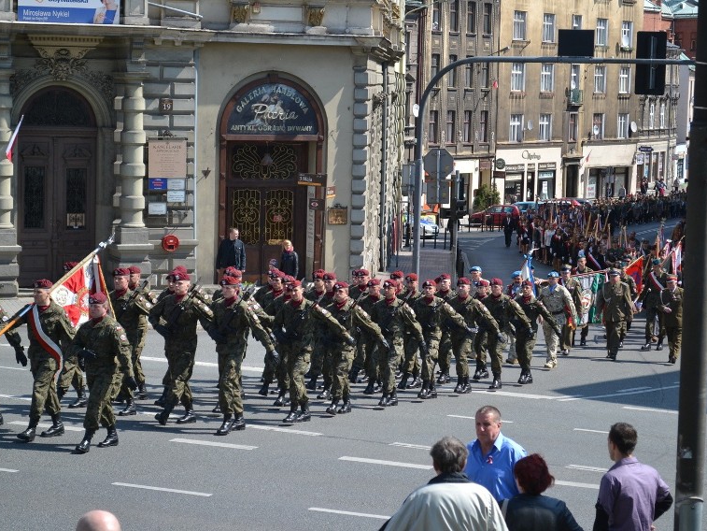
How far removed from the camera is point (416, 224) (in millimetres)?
26380

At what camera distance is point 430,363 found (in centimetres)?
2025

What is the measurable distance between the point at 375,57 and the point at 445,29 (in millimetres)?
35881

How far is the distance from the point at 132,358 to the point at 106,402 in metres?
3.04

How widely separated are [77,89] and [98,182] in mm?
2049

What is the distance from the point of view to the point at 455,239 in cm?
2731

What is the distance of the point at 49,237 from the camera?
29.9 metres

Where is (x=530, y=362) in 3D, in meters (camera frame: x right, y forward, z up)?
(2.80, 22.26, -1.54)

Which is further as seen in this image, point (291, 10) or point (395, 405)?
point (291, 10)

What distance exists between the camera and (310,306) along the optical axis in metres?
18.6

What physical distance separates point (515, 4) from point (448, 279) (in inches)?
2154

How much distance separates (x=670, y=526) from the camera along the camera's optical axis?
43.7 ft

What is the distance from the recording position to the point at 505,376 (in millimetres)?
23120

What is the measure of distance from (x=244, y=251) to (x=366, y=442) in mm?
14006

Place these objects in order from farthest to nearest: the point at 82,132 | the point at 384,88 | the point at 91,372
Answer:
the point at 384,88 → the point at 82,132 → the point at 91,372

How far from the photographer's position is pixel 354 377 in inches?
845

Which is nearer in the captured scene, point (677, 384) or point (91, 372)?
point (91, 372)

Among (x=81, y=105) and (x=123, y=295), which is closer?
(x=123, y=295)

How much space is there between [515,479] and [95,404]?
769 cm

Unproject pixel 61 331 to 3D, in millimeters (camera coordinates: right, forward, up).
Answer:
(-3464, 16579, -780)

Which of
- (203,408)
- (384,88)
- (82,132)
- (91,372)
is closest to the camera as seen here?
(91,372)

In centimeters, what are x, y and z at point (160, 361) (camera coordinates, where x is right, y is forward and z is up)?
(-313, 2264, -155)

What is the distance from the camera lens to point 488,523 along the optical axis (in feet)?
25.6
